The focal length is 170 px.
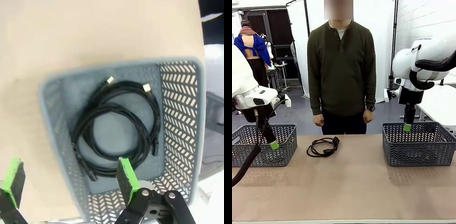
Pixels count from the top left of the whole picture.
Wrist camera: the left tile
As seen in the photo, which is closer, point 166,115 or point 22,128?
point 22,128

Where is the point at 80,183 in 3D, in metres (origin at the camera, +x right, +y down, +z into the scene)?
(-0.064, 0.143, 0.318)

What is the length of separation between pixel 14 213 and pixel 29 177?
32.5 centimetres

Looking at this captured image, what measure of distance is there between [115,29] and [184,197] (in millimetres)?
379

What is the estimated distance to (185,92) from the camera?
0.262 m

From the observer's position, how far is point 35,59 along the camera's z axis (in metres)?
0.280

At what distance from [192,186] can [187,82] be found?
20.3 cm

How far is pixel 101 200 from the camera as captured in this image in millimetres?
361

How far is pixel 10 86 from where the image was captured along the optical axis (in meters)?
0.283

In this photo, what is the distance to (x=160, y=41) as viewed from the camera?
1.029 ft

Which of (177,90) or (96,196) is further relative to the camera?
(96,196)

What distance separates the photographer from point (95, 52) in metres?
0.298

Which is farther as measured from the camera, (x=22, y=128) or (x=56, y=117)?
(x=22, y=128)

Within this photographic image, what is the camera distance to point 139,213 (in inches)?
3.04

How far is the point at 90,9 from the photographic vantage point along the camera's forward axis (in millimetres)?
271

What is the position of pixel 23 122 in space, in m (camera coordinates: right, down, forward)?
(-0.177, 0.021, 0.308)

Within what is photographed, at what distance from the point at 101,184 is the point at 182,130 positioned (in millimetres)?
223

